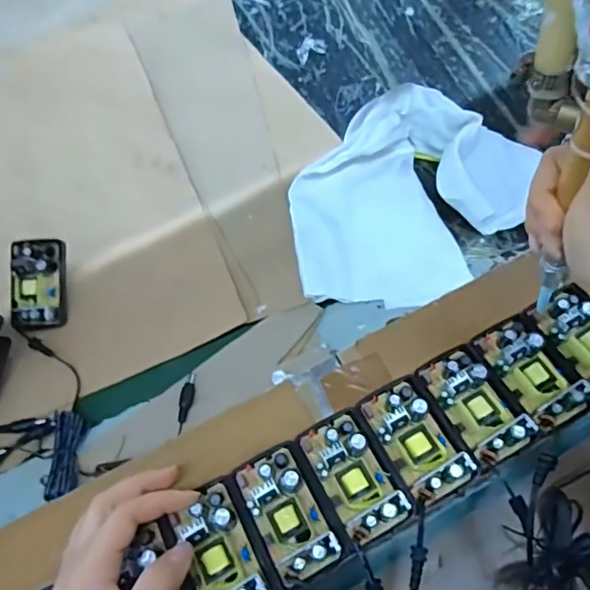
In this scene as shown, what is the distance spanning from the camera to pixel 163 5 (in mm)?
675

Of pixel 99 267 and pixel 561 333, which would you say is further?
pixel 99 267

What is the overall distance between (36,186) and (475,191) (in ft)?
1.560

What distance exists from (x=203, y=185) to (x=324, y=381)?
10.29 inches

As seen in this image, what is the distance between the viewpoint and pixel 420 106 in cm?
49.2

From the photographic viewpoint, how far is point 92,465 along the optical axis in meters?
0.397

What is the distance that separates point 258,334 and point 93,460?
0.164m

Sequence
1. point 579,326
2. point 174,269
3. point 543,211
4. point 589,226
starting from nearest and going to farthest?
point 589,226 < point 543,211 < point 579,326 < point 174,269

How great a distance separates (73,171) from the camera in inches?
23.39

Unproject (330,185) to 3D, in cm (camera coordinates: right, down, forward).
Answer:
(3.5, -10.7, 49.8)

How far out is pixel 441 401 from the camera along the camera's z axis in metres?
0.353

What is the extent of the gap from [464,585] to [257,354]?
0.233 metres

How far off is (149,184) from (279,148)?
0.483 feet

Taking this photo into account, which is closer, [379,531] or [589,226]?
[589,226]

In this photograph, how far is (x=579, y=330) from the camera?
1.186 feet

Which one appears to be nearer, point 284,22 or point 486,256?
point 486,256

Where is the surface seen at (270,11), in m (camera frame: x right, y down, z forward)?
(-0.032, -0.366, 0.659)

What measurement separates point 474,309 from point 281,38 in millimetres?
436

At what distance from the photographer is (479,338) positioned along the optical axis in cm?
38.0

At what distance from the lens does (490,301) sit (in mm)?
396

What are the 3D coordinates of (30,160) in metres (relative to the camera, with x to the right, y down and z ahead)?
(-0.308, -0.157, 0.594)

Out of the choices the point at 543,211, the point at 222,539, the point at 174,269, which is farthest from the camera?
the point at 174,269

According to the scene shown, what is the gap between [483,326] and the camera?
38.5 cm
